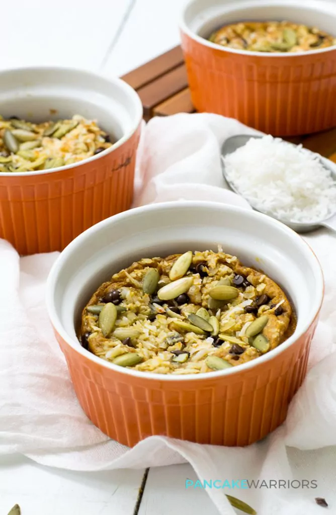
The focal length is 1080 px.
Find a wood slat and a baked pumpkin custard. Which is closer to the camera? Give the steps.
Wood slat: pixel (154, 68), depth ≈ 60.0 cm
Baked pumpkin custard: pixel (185, 315), depth ≈ 40.0 cm
Comparison: 40.0 < 60.0
Closer: baked pumpkin custard
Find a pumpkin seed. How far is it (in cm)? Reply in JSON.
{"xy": [107, 319], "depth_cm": 39.3}
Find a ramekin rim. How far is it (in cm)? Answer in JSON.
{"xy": [177, 377], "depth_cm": 35.3}
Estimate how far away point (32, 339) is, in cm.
41.3
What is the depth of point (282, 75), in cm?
51.2
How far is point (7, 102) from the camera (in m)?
0.512
